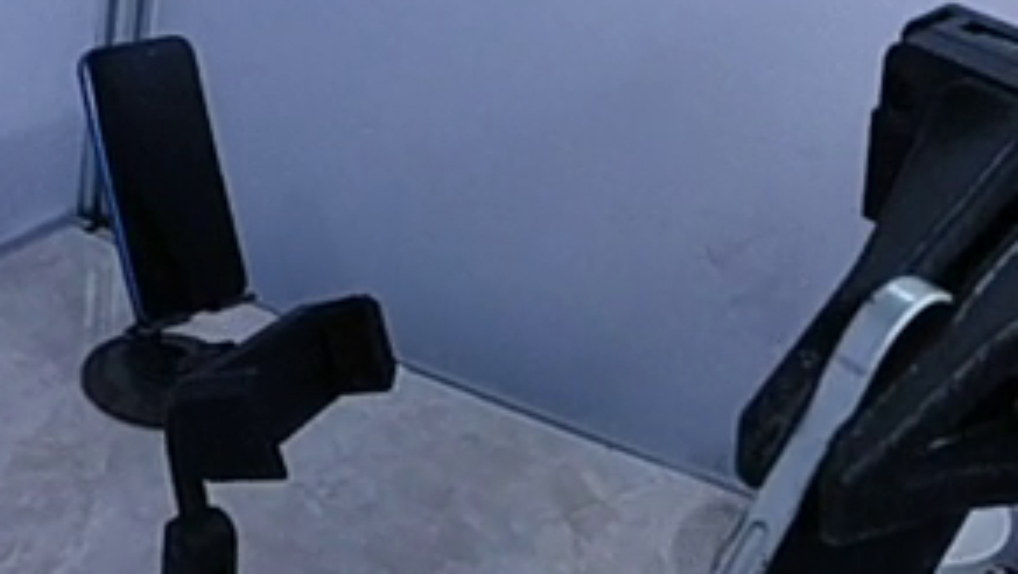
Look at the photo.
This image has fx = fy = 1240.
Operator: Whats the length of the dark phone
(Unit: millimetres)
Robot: 144 millimeters
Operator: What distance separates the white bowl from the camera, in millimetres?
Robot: 557 millimeters
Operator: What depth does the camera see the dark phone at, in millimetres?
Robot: 617 millimeters
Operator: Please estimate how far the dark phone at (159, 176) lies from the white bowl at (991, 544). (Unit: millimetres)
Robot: 457 millimeters
